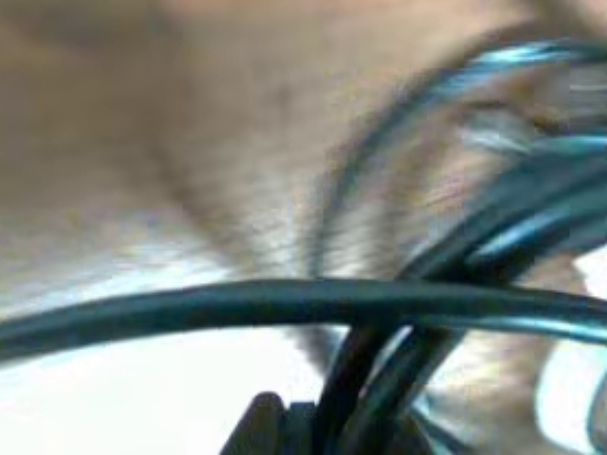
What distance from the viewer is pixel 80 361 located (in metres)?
0.146

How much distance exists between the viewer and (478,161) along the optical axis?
0.161 meters

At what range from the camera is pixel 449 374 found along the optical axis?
0.540 ft

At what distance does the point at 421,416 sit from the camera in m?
0.165

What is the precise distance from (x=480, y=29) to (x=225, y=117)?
0.061 metres

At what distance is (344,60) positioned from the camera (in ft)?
0.493

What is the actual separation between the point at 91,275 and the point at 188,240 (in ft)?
0.066

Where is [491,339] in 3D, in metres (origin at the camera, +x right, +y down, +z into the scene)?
(0.044, 0.026, 0.166)

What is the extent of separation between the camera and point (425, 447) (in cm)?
7.9

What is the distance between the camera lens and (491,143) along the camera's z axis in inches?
6.36

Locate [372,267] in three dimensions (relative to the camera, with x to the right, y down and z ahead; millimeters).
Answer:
(15, 9, 159)

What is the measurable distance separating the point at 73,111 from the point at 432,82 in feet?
0.248

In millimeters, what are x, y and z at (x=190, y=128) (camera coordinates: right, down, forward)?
(-23, -20, 144)

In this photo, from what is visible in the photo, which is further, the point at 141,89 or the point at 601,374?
the point at 601,374

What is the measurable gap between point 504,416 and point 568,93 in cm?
7.8

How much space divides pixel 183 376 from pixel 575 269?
93 mm

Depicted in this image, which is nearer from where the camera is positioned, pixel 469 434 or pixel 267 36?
pixel 267 36

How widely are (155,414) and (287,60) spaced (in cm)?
7.8

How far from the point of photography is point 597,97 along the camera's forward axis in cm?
16.7

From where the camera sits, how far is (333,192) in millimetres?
154
